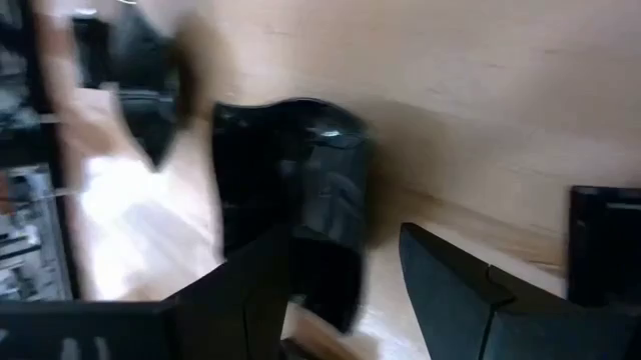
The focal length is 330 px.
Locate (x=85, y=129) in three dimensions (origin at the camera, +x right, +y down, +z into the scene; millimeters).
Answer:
(-279, -63, 378)

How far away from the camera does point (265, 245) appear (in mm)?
84

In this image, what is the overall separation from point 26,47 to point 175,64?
1.252ft

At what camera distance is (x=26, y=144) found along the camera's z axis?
43.9cm

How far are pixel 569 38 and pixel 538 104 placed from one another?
0.019 m

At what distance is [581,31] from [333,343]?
0.576ft

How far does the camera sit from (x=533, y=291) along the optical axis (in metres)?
0.063

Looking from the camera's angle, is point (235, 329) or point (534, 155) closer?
point (235, 329)

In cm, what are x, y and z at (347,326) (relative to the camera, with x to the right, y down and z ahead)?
(1.0, 5.8, 13.1)

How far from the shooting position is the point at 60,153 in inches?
18.38

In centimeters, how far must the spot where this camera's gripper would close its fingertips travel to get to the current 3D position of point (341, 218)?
2.1

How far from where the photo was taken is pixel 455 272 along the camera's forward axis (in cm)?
7.2

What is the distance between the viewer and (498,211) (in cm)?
11.4

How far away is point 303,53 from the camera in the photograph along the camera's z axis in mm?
154

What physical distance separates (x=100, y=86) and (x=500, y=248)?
33.8 cm

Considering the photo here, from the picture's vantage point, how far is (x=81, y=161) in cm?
41.5

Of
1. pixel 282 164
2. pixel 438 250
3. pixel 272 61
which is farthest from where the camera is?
pixel 272 61

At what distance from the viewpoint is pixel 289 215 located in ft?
0.482

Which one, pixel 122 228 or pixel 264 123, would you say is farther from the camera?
pixel 122 228

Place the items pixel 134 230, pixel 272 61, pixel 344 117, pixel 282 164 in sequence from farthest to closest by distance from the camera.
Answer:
pixel 134 230
pixel 272 61
pixel 282 164
pixel 344 117

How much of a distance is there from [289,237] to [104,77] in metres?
0.286

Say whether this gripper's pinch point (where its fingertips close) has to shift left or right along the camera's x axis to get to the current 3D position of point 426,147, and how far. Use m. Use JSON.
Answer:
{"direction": "right", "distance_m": 0.030}

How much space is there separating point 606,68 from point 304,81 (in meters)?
0.112

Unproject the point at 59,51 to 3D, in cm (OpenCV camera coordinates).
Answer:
(-31.1, -15.6, 38.0)

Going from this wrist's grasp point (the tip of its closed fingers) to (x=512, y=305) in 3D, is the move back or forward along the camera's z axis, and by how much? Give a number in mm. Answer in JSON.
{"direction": "back", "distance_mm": 51}

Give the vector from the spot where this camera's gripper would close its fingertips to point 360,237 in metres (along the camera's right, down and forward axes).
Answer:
(0.004, 0.002, 0.017)

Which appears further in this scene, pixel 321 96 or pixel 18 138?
pixel 18 138
